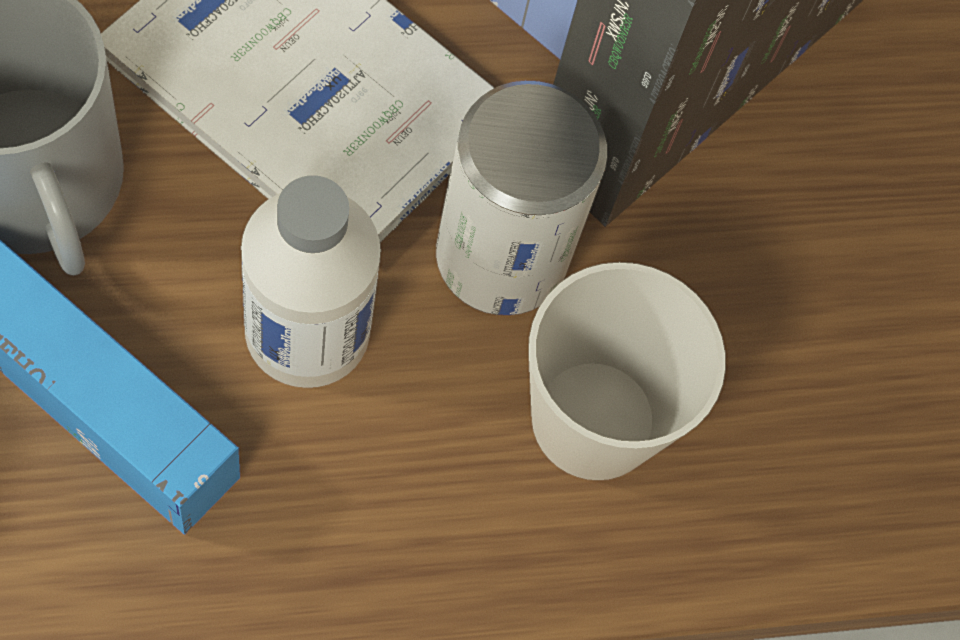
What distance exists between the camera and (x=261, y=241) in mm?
766

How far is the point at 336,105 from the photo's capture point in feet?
2.954

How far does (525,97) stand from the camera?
31.08 inches

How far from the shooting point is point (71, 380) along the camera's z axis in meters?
0.797

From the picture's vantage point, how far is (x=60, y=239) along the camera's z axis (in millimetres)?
791

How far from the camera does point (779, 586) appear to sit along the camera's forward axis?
844mm

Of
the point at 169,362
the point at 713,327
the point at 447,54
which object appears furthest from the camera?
the point at 447,54

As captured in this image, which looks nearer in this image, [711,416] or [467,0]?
[711,416]

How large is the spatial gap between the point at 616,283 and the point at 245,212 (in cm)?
19.8

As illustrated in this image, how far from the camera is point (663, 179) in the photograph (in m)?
0.920

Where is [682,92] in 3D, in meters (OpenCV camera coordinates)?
(0.092, -0.103, 0.813)

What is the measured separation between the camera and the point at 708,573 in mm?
842

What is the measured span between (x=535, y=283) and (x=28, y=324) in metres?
0.234

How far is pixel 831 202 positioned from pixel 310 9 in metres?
0.286

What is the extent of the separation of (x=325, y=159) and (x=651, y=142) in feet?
0.538

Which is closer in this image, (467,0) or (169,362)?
(169,362)

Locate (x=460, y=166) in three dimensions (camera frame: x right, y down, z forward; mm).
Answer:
(-9, -67, 781)

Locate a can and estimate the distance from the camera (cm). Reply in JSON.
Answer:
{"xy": [518, 195], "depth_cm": 77.0}

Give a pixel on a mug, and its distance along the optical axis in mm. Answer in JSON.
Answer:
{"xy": [38, 105], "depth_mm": 894}
